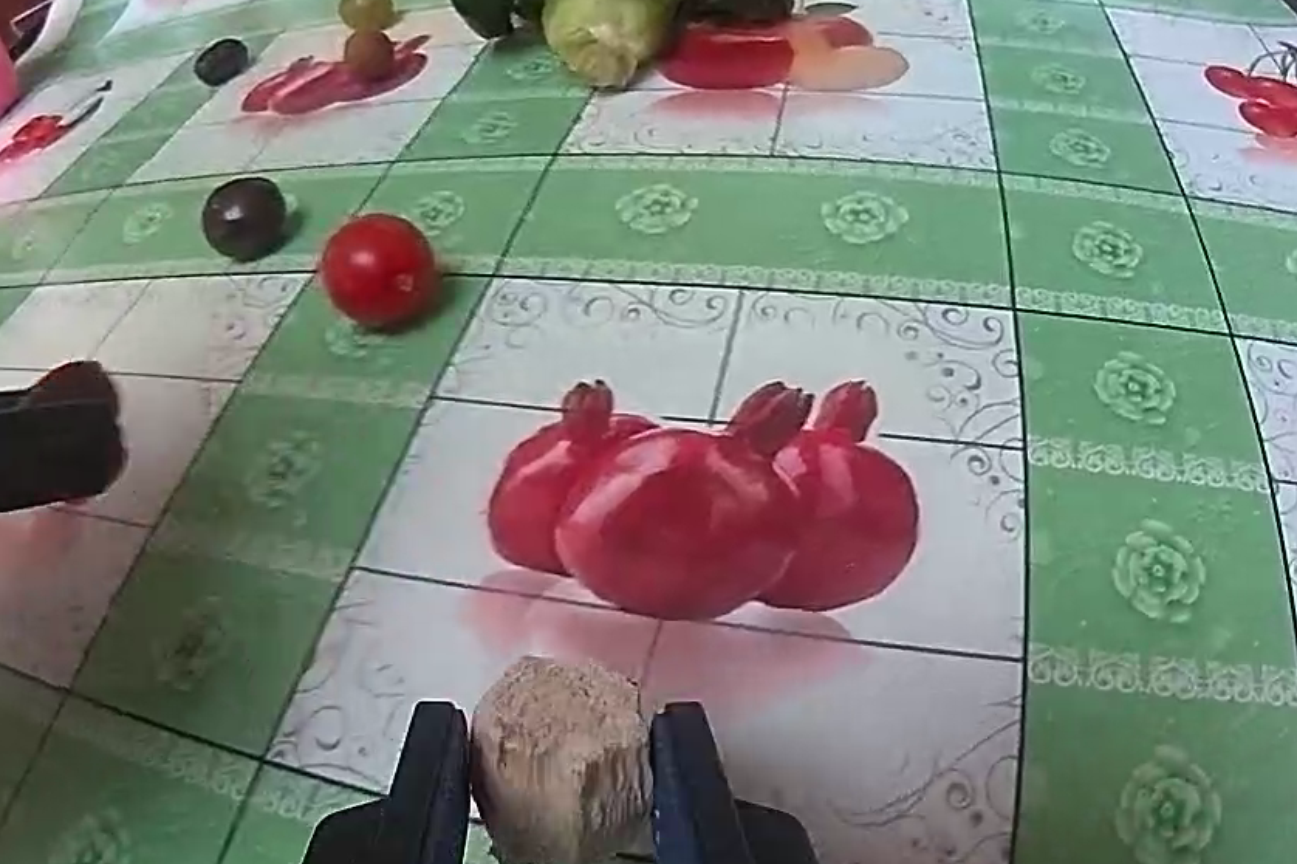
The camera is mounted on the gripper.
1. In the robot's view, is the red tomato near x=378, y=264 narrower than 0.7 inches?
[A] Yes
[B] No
[B] No
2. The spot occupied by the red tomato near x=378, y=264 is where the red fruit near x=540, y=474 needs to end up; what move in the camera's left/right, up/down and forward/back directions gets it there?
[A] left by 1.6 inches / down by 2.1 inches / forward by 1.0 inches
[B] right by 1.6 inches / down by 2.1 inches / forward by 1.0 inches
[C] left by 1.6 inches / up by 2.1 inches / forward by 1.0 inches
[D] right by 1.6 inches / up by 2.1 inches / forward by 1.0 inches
[C] left by 1.6 inches / up by 2.1 inches / forward by 1.0 inches
